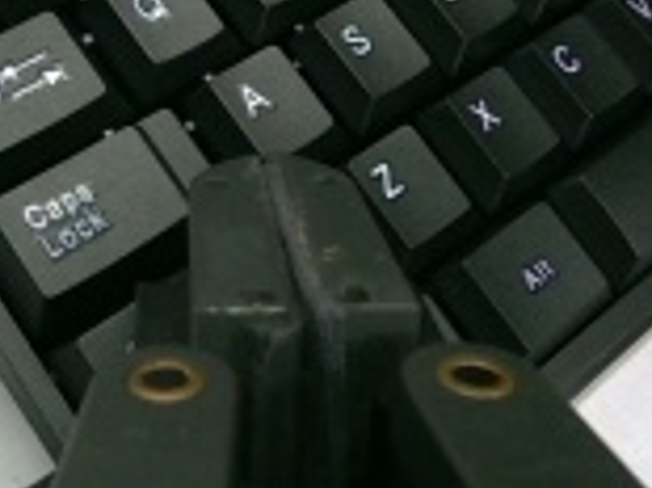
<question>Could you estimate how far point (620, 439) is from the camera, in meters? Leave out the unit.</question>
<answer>0.146</answer>
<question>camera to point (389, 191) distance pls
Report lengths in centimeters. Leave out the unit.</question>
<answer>12.4</answer>
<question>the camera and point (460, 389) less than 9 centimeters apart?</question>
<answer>Yes.</answer>
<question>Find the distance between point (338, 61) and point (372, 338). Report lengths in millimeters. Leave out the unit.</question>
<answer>63</answer>
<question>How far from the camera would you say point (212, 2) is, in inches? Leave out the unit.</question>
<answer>5.0</answer>
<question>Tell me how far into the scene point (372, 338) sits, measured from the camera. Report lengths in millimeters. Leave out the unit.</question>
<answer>73</answer>
